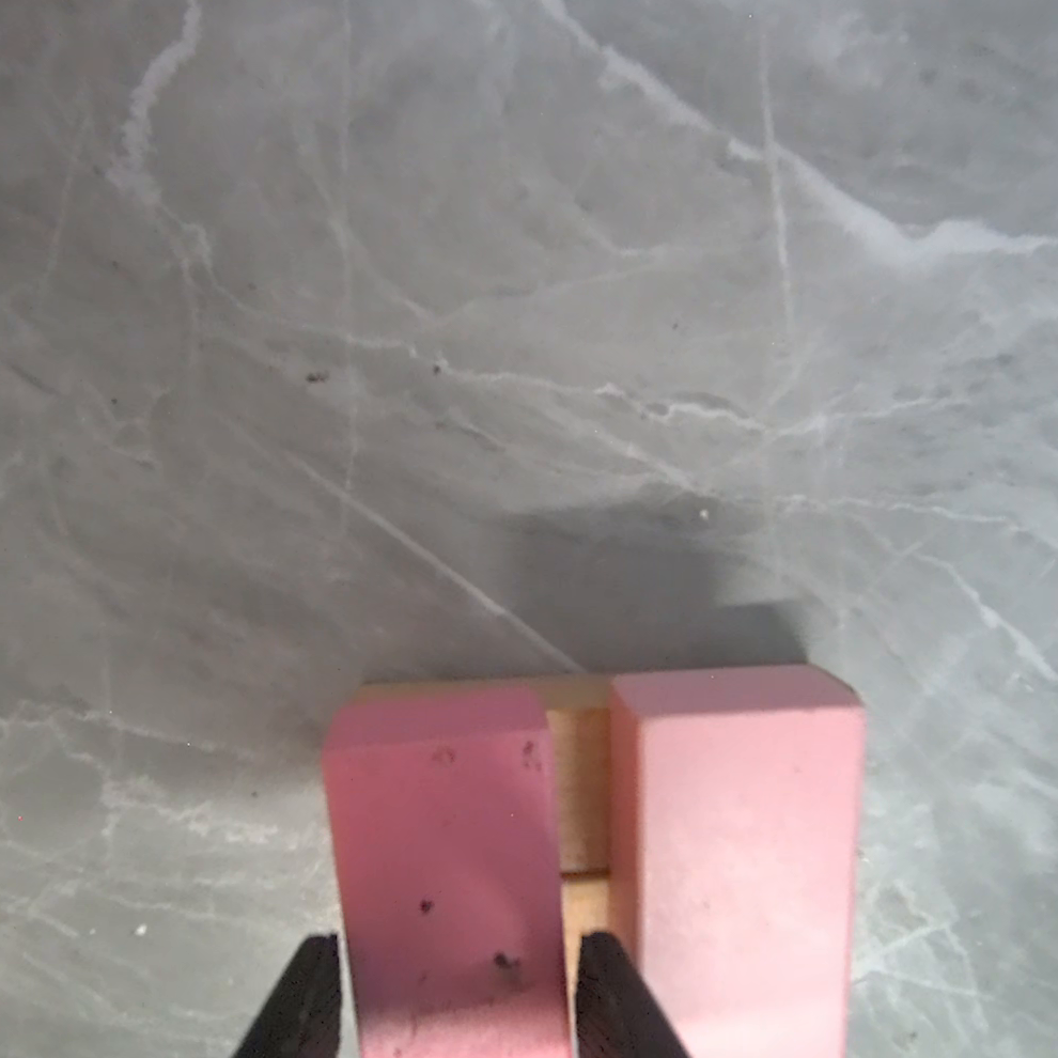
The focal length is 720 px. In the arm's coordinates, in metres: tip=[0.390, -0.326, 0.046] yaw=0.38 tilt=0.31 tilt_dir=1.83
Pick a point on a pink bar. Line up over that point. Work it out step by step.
Pink bar: at (433, 763)
Where the gripper would land: (454, 983)
Error right in the image ≈ -0.002 m
Error up in the image ≈ 0.029 m
Image right, in the arm's axes = (cos(yaw), sin(yaw)) = (cos(0.38), sin(0.38)) = (0.929, 0.371)
Image up, in the arm's axes = (-sin(yaw), cos(yaw)) = (-0.371, 0.929)
Move = error right × image right + error up × image up = -0.002 × (0.929, 0.371) + 0.029 × (-0.371, 0.929) = (-0.013, 0.026) m
Target = tip + move = (0.390, -0.326) + (-0.013, 0.026) = (0.377, -0.300) m
Distance to move = √((-0.013)² + 0.026²) = 0.029 m
Lined up already (within 0.02 m)? 0.029 ≥ 0.02, so no
